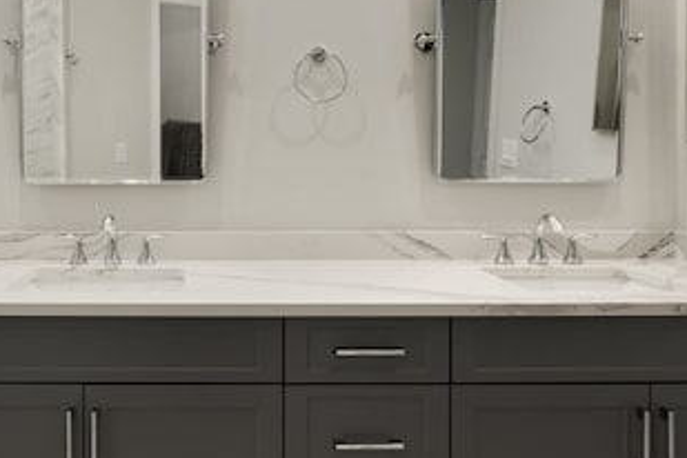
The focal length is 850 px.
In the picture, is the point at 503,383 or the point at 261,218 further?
the point at 261,218

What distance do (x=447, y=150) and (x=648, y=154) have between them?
0.62m

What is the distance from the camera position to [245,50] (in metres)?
2.49

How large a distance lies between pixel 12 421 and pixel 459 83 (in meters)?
1.54

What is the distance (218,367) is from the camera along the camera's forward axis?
191 centimetres

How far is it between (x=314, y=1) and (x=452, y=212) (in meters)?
0.76

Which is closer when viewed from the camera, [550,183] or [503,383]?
[503,383]

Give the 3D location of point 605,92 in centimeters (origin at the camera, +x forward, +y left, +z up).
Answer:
(262, -75, 41)

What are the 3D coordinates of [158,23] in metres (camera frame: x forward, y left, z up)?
(2.38, 0.53, 0.60)

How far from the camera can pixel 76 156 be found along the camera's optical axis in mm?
2396

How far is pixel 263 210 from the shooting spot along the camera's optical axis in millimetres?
2550

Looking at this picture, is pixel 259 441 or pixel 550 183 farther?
pixel 550 183

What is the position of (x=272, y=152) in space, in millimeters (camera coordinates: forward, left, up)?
(2535, 215, 230)

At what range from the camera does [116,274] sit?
7.62 ft

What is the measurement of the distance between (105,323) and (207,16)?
1024mm

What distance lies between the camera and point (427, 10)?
2571 millimetres

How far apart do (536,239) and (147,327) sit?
3.96 feet

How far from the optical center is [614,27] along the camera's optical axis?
2.60 meters

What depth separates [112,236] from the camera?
93.8 inches

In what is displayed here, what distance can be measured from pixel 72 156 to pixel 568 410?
4.78 ft

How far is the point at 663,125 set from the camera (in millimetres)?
2719
